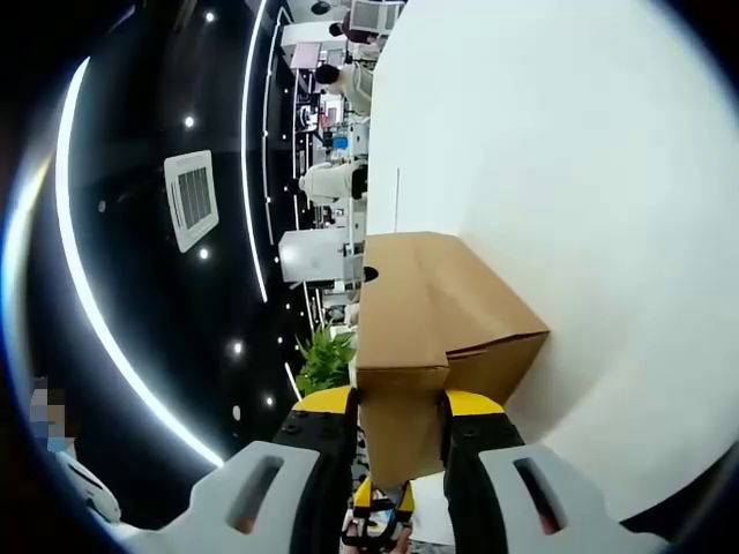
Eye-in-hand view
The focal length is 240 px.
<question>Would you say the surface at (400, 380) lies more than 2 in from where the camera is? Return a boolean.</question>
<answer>true</answer>
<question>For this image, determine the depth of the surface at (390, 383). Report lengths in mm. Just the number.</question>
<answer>95</answer>
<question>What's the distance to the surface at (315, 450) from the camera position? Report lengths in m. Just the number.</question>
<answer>0.061</answer>
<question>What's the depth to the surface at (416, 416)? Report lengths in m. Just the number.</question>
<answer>0.105</answer>
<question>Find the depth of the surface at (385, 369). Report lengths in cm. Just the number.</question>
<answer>9.3</answer>
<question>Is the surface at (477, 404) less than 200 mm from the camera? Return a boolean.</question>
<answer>true</answer>
